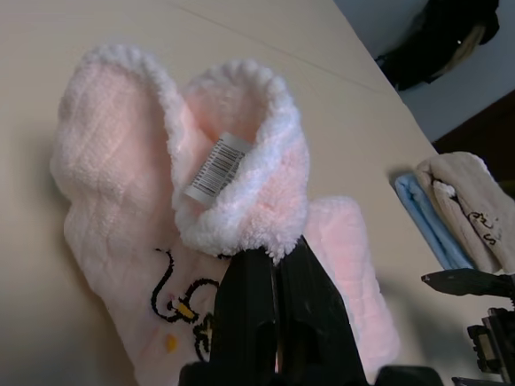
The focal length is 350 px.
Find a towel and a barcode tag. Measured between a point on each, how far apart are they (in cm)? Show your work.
Towel: pixel (140, 143), depth ≈ 12.1 cm
Barcode tag: pixel (216, 173), depth ≈ 10.8 cm
Difference across the image ≈ 2.9 cm
Depth difference = 12.1 - 10.8 = 1.3 cm
Total distance = √(difference across the image² + depth difference²) = √(2.9² + 1.3²) = 3.2 cm
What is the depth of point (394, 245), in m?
0.407
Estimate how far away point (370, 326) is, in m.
0.270
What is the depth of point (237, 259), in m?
0.092
